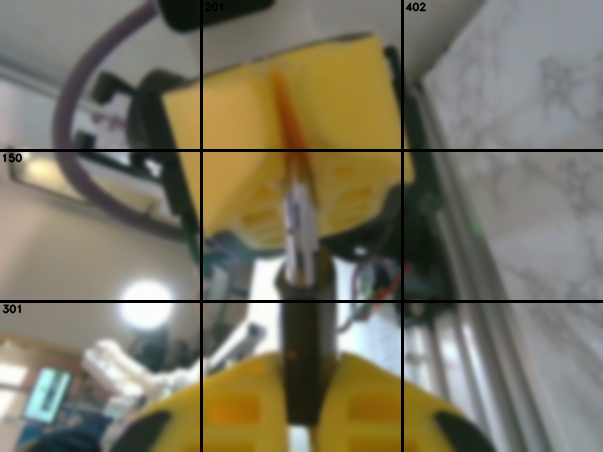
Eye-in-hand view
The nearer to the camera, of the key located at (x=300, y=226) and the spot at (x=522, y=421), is the key located at (x=300, y=226).
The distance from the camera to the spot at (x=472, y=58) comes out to 0.433 m.
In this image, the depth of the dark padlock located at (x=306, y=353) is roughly 0.075 m.
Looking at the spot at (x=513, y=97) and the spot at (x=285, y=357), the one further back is the spot at (x=513, y=97).
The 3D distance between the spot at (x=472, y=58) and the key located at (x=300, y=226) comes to 0.458 m.
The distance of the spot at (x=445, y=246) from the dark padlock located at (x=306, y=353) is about 0.328 m.
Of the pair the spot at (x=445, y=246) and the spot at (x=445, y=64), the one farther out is the spot at (x=445, y=64).
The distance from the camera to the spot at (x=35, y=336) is 2.597 m.
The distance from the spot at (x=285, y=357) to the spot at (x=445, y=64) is 0.508 m.
